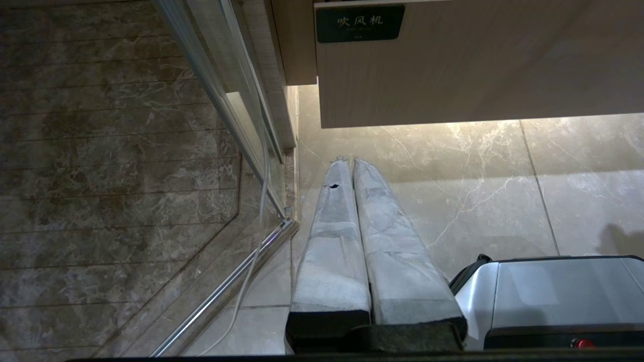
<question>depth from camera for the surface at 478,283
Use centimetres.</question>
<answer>Around 45.7 cm.</answer>
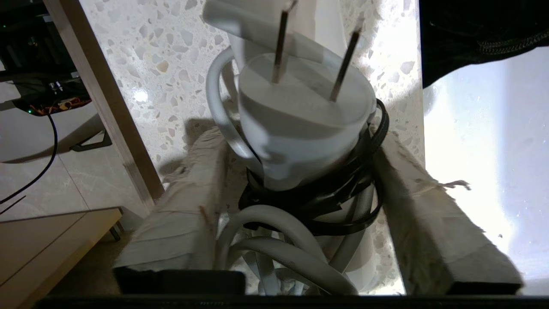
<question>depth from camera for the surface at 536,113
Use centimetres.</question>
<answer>Around 24.5 cm.</answer>
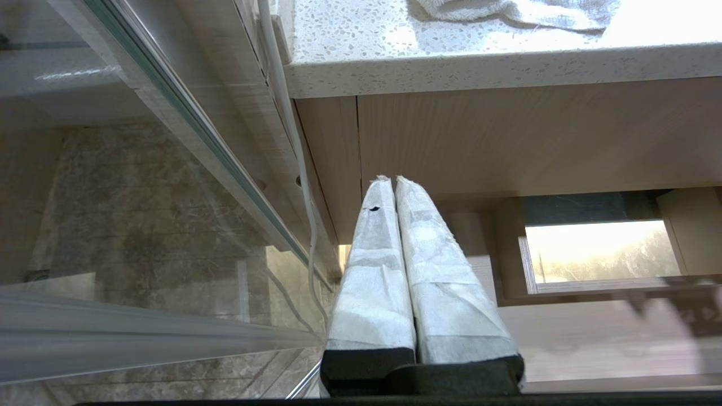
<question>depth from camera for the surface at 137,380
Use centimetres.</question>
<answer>Around 91.8 cm.</answer>
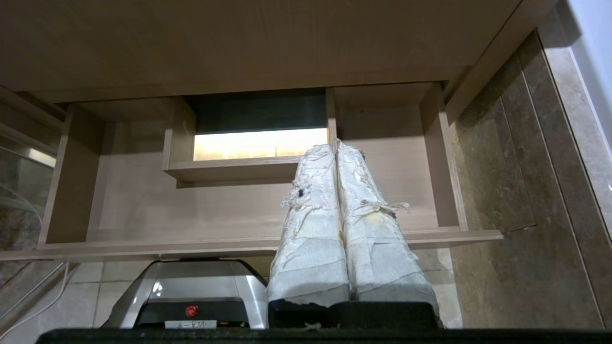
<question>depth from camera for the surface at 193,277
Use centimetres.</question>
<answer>Around 77.3 cm.</answer>
